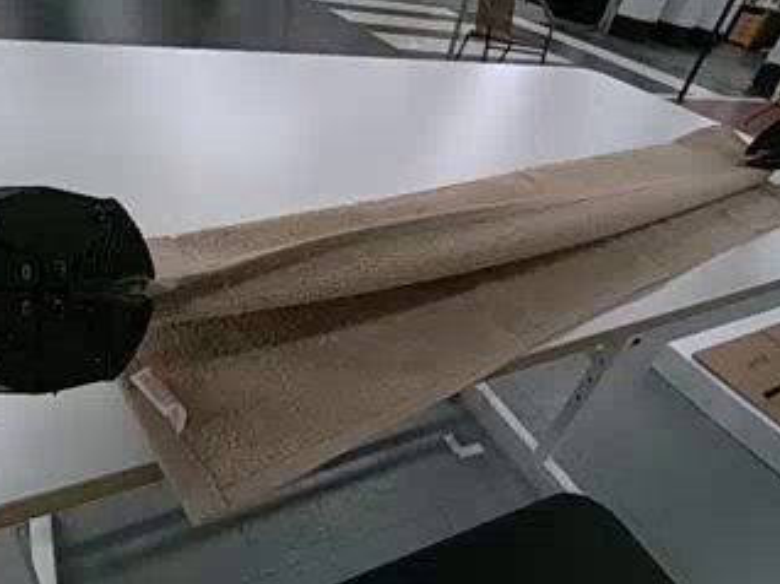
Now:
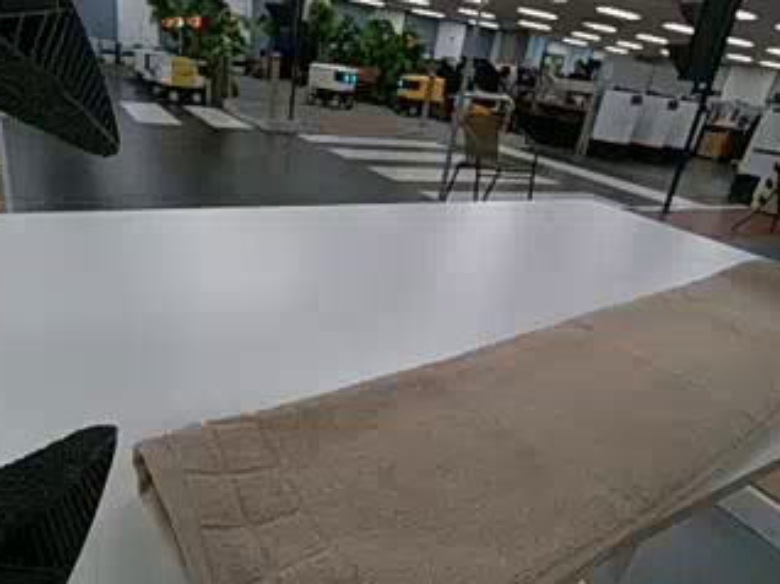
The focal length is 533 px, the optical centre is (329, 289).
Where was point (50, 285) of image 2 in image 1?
[11, 105]
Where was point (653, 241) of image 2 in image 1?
[642, 111]
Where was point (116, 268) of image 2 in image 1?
[81, 95]
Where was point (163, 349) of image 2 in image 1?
[122, 168]
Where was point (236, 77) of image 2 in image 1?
out of view
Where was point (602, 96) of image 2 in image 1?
out of view
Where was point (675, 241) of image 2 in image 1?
[664, 113]
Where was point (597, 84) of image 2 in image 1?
out of view
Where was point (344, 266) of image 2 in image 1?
[316, 109]
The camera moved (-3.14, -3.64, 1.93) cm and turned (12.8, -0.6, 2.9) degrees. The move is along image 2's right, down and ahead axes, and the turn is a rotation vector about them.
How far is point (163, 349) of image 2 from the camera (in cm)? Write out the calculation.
Match in image 1: (122, 168)
Lens distortion: small
With the camera's turn undone = (122, 168) rotated by (-12.8, 0.6, -2.9) degrees = (130, 299)
Disparity in y = 299 - 349 = -50 px
Pixels from centre = 299 - 289 = 10 px
Depth = (focal length * move down - pixels from centre * move ahead) / disparity = (533 * (-3.64) - 10 * 1.93) / (-50) = (-1940.12 - 19.3) / (-50) = -1959.42 / (-50) = 39.2 cm
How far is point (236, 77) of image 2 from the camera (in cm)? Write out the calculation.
Match in image 1: out of view, so can't triangulate
Depth ~ 745.0 cm
